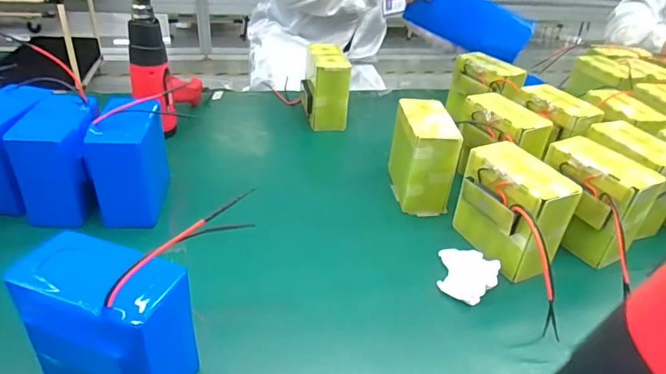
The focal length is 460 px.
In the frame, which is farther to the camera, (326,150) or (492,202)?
(326,150)

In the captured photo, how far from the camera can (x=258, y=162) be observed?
93.0 cm

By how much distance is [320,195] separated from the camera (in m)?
0.818

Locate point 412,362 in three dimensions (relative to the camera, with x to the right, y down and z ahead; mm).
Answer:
(92, 204, 536)

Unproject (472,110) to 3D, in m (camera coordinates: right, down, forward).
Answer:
(0.246, -0.135, 0.817)

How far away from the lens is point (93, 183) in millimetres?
640

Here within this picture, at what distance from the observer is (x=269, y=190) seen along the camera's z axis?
0.832m

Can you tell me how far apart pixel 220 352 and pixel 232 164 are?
0.451 metres

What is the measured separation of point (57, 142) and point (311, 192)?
0.396 metres

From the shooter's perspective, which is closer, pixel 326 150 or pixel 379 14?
pixel 326 150

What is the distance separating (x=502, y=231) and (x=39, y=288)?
21.08 inches

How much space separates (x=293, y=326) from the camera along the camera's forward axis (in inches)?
21.91

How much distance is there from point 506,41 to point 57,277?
39.21 inches

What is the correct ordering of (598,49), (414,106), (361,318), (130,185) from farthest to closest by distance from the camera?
(598,49)
(414,106)
(130,185)
(361,318)

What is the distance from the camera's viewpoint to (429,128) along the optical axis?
719 mm

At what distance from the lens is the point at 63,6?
2.161m

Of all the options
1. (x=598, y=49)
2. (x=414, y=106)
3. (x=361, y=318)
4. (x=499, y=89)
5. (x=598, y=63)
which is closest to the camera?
(x=361, y=318)

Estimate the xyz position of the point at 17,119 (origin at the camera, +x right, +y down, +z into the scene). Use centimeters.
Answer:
(-43.3, -9.3, 63.5)

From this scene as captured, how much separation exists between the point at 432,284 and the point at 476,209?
0.424 ft

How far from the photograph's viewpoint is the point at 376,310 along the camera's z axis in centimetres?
59.2

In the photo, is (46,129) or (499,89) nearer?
(46,129)

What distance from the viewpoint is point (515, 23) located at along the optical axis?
3.333 feet

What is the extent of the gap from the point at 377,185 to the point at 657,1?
1138mm
